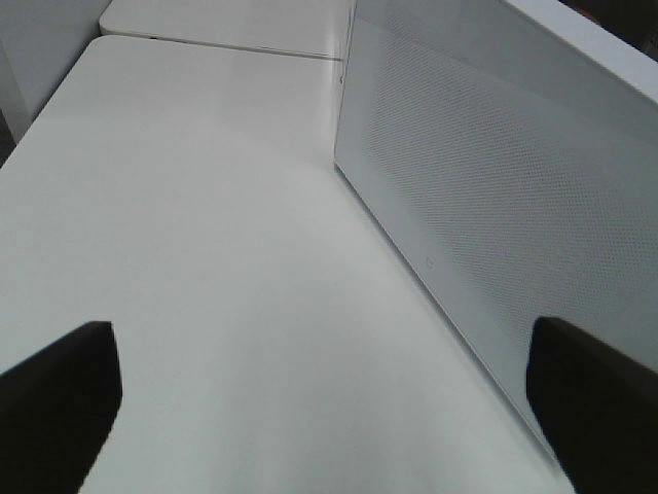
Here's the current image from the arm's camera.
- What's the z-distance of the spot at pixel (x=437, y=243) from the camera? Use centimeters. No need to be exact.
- Around 40 centimeters
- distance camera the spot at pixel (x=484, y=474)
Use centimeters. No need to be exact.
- Around 34 centimeters
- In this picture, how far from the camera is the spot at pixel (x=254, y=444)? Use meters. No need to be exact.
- Around 0.34 meters
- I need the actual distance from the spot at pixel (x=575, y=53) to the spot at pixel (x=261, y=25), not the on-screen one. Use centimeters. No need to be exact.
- Around 56 centimeters
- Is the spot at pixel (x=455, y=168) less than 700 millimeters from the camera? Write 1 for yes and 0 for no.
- 1
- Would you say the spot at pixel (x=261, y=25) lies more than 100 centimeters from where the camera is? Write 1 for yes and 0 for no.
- 0
